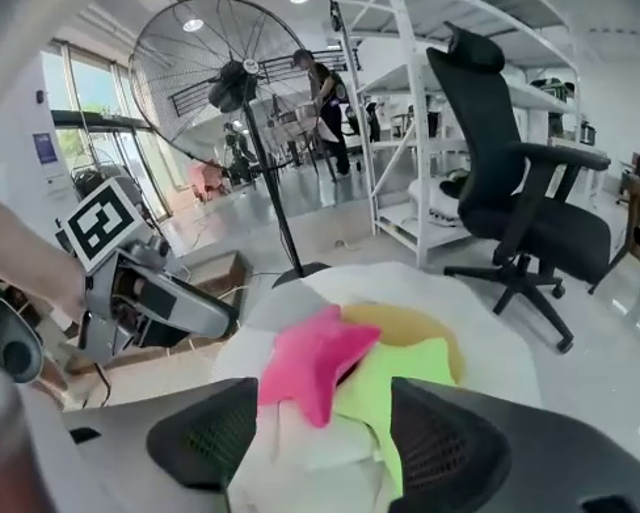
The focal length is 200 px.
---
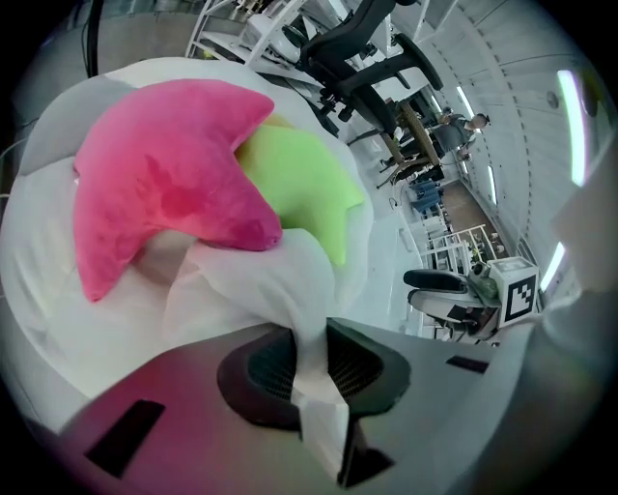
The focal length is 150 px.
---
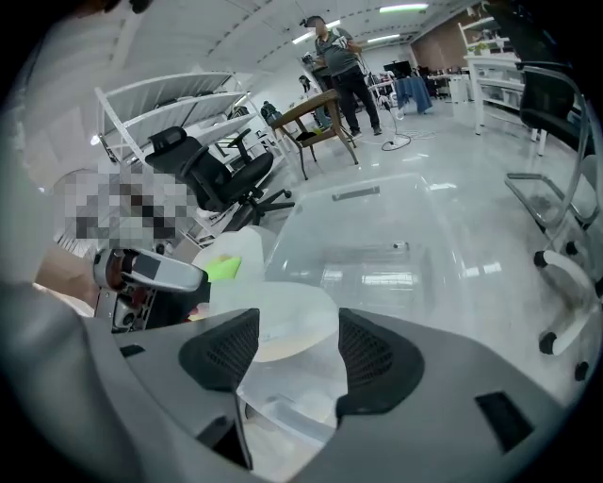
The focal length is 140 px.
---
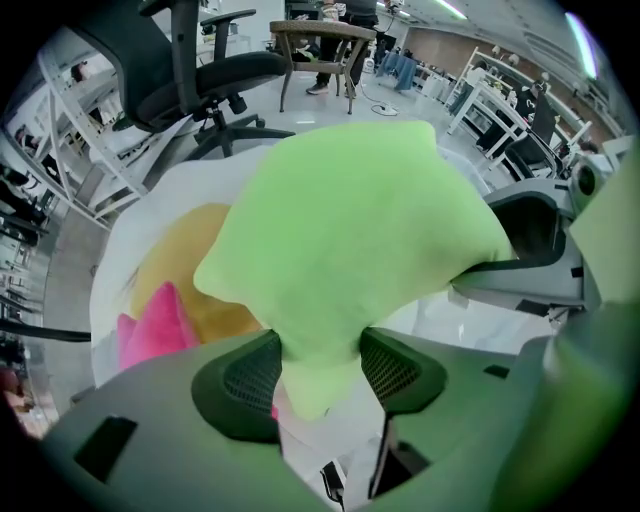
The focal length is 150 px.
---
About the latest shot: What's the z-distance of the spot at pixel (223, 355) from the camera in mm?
Approximately 48 mm.
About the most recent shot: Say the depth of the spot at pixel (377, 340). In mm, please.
Approximately 74 mm.
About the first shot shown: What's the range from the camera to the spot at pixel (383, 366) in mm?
Approximately 374 mm.
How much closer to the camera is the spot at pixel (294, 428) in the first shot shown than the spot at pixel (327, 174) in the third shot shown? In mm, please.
1017 mm.
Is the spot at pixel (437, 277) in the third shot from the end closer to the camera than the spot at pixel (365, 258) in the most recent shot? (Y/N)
N.
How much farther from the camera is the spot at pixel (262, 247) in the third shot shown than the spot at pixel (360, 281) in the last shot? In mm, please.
452 mm.
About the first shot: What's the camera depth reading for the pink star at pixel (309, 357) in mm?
Approximately 394 mm.
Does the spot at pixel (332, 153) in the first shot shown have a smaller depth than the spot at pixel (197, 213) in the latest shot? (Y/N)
N.
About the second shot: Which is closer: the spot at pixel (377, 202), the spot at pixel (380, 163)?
The spot at pixel (377, 202).
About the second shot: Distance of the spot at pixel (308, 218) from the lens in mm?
Approximately 240 mm.
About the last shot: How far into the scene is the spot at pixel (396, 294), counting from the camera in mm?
Approximately 89 mm.
